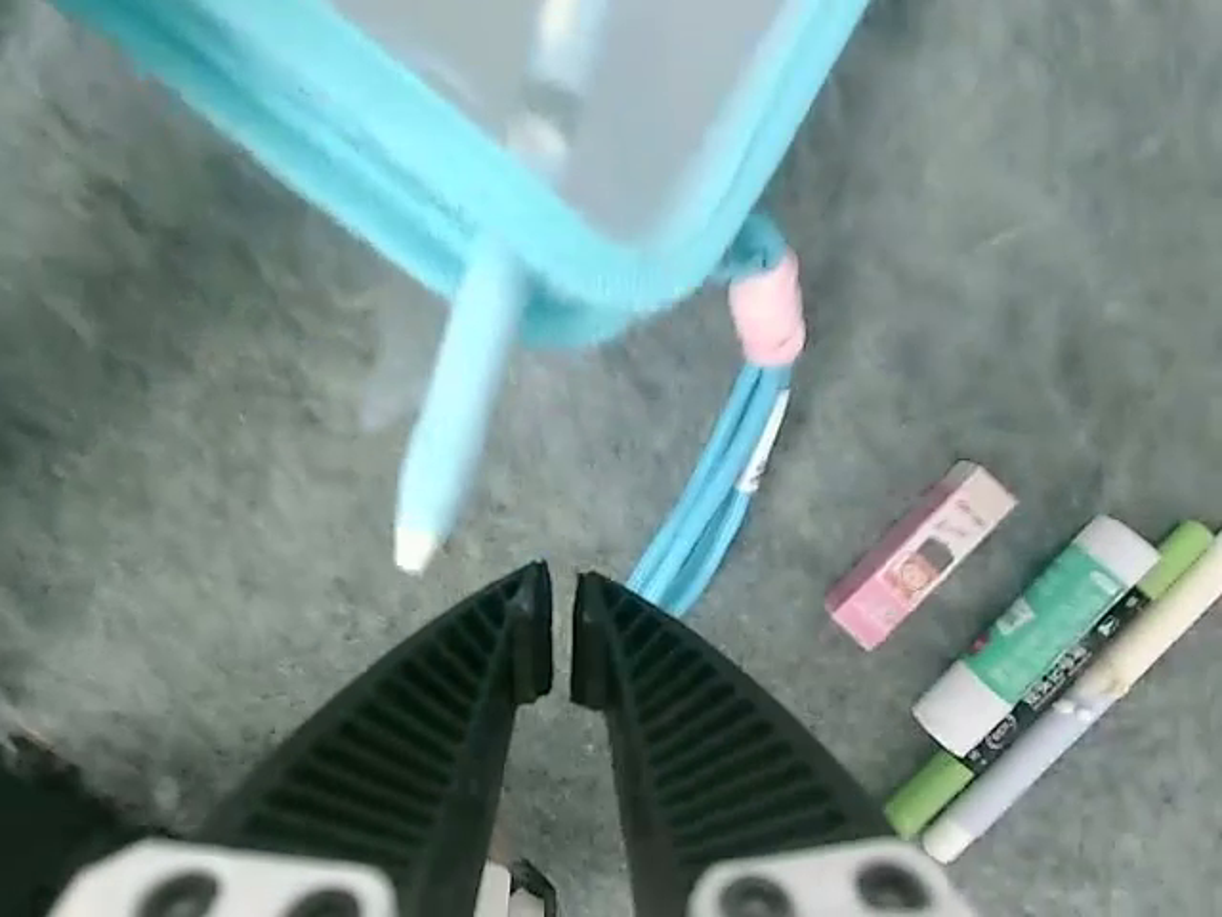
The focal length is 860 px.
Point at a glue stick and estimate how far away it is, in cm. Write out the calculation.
Location: (1110, 554)
Edge pixels: (933, 737), (1133, 532)
Size in pixels = √((1133 - 933)² + (737 - 532)²) = 286 px
Actual size ≈ 8.1 cm
Depth = focal length · actual size / size in pixels = 860 · 8.1 / 286 = 24.4 cm
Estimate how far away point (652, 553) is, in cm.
24.9
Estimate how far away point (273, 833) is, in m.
0.079
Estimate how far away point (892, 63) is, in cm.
22.8
